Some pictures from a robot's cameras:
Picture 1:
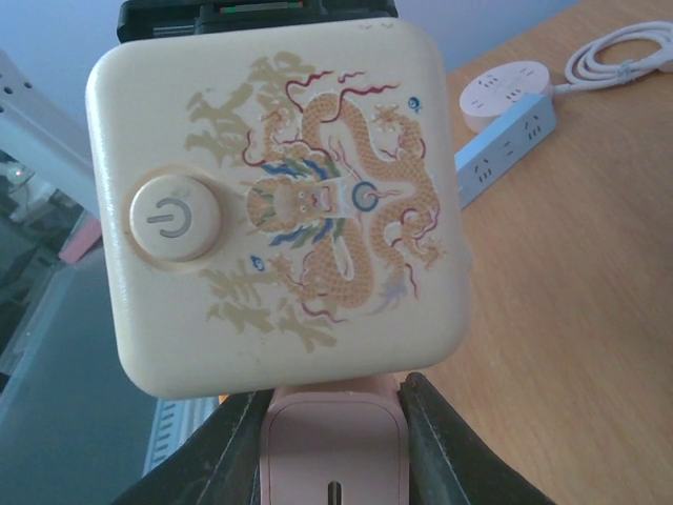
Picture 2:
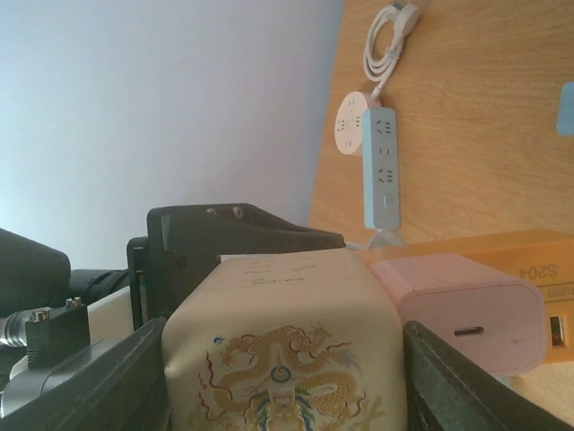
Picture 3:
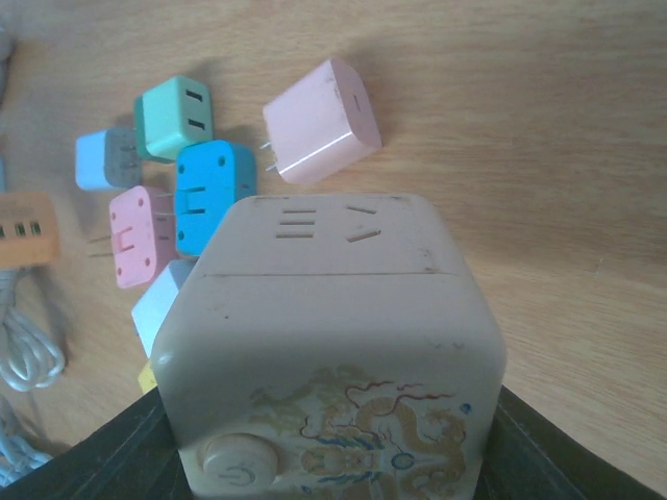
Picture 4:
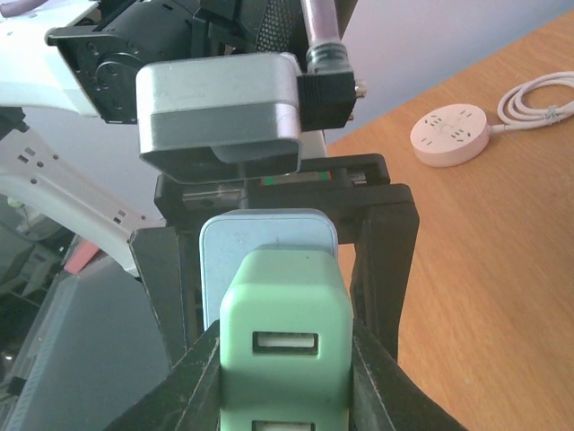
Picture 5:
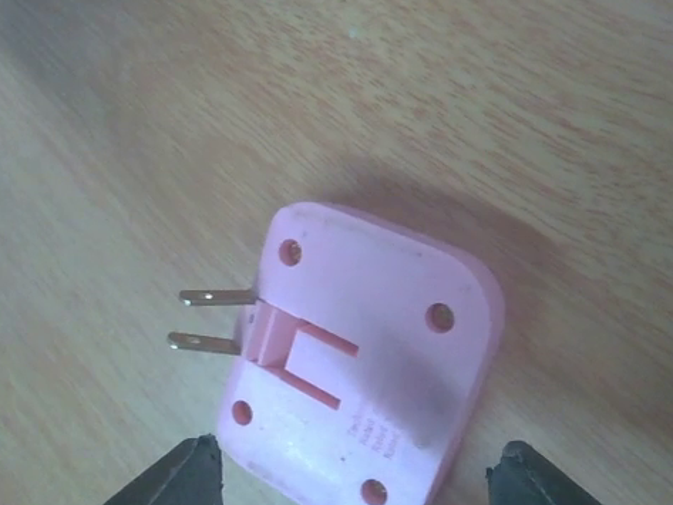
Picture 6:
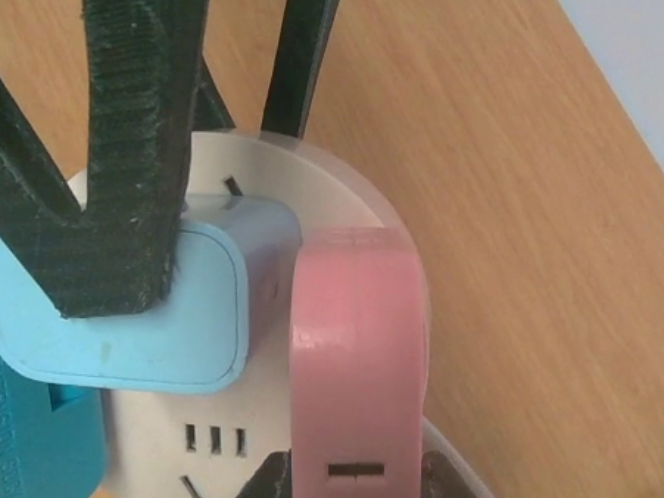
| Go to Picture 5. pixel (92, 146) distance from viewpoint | 174 mm |
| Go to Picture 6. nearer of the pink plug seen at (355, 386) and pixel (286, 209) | The pink plug seen at (355, 386) |
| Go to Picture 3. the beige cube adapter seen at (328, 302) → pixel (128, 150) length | 274 mm |
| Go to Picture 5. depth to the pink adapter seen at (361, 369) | 115 mm |
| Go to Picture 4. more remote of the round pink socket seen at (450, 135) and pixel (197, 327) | The round pink socket seen at (450, 135) |
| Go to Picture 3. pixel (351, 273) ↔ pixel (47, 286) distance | 420 mm |
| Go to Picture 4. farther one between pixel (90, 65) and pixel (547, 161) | Pixel (547, 161) |
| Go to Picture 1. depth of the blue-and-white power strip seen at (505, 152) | 424 mm |
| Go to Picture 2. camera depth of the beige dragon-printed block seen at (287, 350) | 76 mm |
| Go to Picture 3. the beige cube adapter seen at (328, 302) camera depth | 67 mm |
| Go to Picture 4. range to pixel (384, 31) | 602 mm |
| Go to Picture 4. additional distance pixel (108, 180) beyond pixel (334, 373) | 658 mm |
